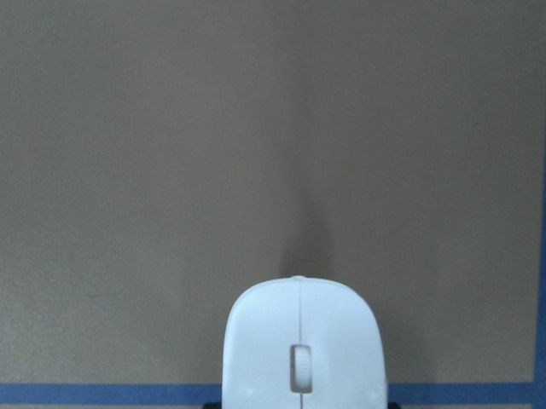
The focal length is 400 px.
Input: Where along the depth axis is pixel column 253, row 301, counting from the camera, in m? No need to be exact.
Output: Around 0.12 meters.
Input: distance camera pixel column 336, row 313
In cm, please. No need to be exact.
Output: Around 12 centimeters.
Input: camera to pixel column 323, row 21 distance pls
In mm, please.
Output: Around 157 millimeters.
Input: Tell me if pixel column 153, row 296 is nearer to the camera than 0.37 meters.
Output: Yes.
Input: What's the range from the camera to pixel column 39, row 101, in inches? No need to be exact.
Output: Around 6 inches.
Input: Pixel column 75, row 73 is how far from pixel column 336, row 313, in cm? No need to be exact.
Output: Around 14 centimeters.
